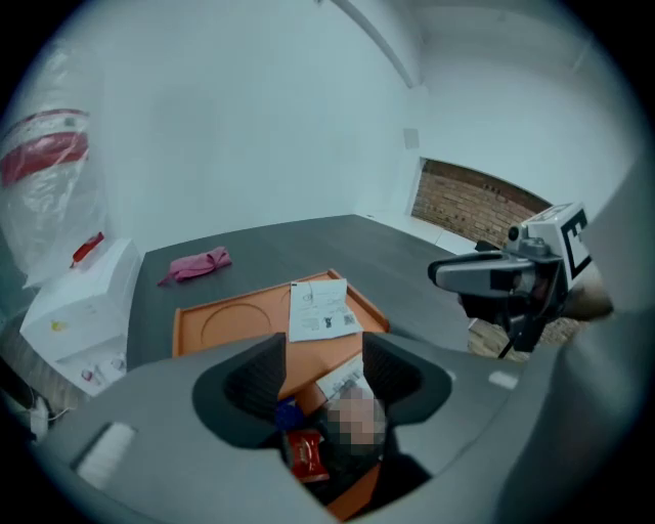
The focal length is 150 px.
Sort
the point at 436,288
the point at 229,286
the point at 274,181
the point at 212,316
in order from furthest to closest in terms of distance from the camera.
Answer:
the point at 274,181
the point at 436,288
the point at 229,286
the point at 212,316

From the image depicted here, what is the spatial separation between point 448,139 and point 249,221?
1.70 metres

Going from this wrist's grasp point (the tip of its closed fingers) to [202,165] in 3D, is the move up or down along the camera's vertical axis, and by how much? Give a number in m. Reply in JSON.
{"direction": "up", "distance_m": 0.352}

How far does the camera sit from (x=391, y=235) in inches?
29.49

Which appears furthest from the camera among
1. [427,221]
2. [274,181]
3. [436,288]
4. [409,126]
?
[427,221]

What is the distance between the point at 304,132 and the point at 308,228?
426mm

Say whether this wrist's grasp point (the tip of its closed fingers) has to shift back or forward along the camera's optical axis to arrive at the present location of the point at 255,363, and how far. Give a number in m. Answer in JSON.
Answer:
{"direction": "back", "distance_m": 0.050}

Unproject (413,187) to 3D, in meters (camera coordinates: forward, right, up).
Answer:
(1.323, 0.897, 0.713)

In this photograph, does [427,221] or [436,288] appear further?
[427,221]

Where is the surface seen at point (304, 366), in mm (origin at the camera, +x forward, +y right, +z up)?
(135, -18, -106)

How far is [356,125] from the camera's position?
699mm

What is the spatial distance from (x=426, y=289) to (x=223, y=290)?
51.3 centimetres

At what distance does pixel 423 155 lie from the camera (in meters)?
1.13

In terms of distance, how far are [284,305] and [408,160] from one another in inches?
64.42

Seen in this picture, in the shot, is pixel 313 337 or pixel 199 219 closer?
pixel 313 337

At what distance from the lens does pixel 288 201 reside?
2.189ft

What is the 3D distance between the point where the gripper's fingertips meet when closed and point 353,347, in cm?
7.3

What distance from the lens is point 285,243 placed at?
1.725 feet

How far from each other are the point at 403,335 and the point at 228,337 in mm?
284

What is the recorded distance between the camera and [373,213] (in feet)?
3.79

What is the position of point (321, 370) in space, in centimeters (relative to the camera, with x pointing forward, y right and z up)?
(13.5, -0.1, -11.0)

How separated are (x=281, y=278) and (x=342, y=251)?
0.24 metres

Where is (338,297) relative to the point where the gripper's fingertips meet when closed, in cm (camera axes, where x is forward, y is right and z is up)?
(8.8, 1.2, 0.5)

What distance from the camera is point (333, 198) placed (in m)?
0.84

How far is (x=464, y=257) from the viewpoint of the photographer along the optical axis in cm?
14.7

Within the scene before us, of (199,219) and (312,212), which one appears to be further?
(312,212)

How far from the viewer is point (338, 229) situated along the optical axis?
2.336 feet
